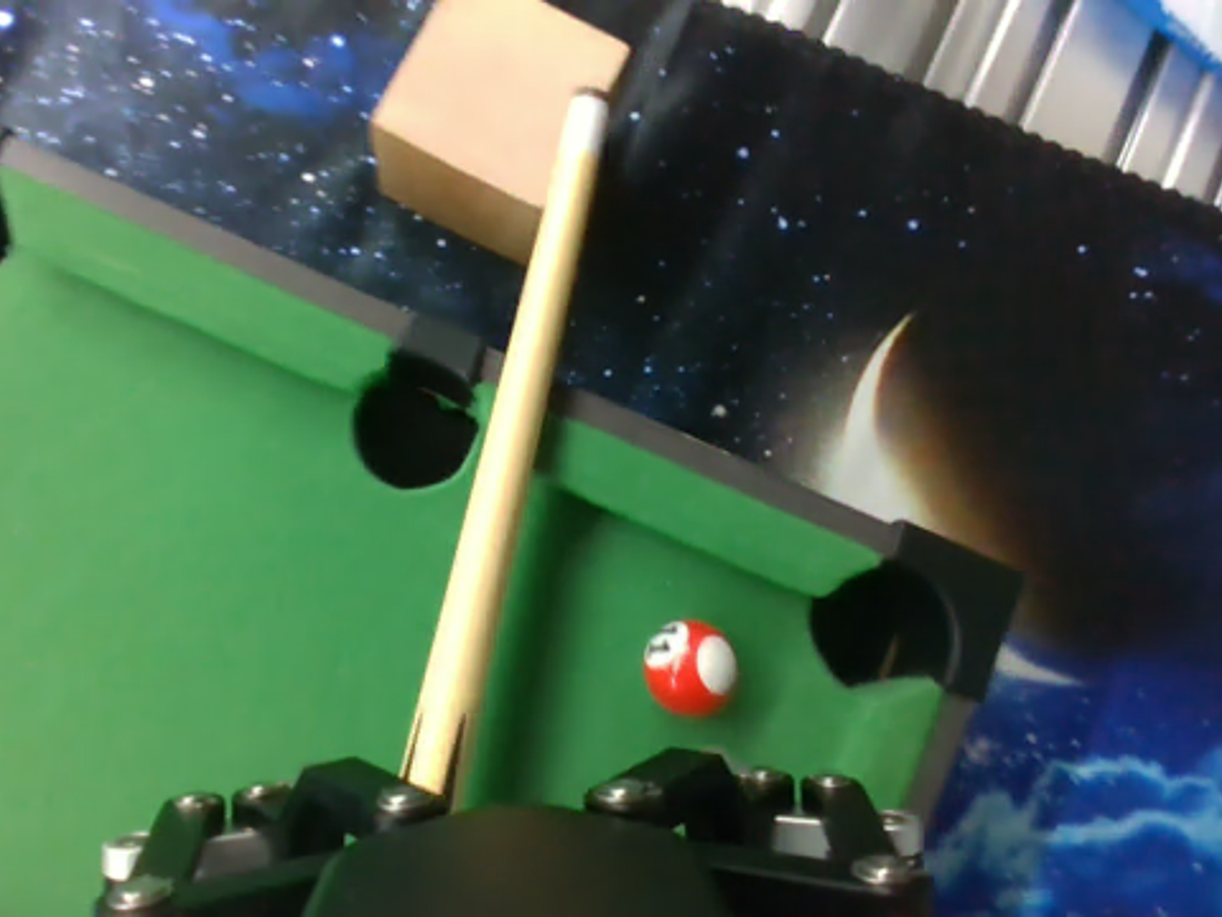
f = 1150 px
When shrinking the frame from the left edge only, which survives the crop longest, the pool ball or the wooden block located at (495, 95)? the pool ball
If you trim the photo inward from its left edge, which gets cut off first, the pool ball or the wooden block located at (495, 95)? the wooden block
